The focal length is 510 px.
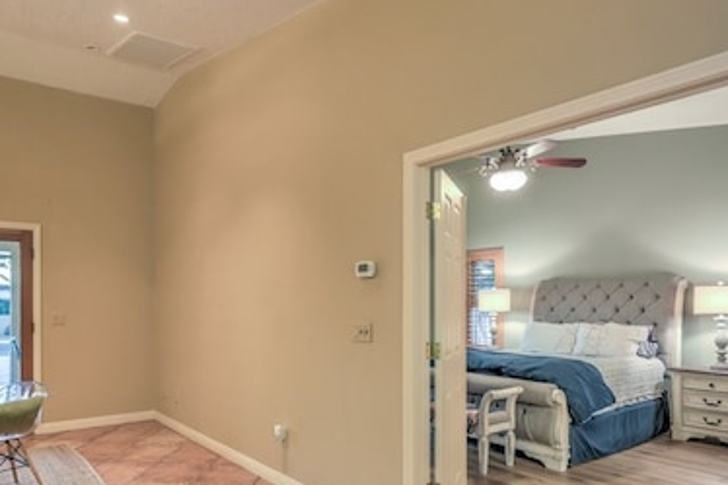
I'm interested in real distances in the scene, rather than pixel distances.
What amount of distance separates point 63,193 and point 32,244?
25.4 inches

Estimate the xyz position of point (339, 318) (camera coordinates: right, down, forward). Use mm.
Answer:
(-177, 504, 3281)

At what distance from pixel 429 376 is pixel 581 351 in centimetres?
407

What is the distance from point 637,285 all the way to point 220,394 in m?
4.95

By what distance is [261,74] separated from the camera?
4.11 metres

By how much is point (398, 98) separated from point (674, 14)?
1.32 meters

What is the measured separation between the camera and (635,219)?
22.0 ft

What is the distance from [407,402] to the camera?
2.82 meters

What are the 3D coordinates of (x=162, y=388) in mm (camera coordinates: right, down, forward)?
(-2320, 1675, 5391)

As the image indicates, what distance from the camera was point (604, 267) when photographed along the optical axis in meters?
6.89

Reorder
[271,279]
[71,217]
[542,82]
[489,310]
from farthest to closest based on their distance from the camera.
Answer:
[489,310]
[71,217]
[271,279]
[542,82]

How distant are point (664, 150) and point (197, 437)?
237 inches

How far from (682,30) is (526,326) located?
541cm

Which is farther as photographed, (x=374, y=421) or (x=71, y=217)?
(x=71, y=217)

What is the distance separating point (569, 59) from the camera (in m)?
2.43

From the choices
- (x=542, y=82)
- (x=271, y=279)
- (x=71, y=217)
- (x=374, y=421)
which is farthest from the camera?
(x=71, y=217)

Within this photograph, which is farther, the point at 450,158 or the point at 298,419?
the point at 298,419

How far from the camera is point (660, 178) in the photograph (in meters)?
6.52

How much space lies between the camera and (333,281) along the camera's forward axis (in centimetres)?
334

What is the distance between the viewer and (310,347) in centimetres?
347

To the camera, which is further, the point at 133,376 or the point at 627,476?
the point at 133,376

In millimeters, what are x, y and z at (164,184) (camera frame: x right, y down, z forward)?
(-2273, -648, 5558)

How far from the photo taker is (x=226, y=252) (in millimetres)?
4405
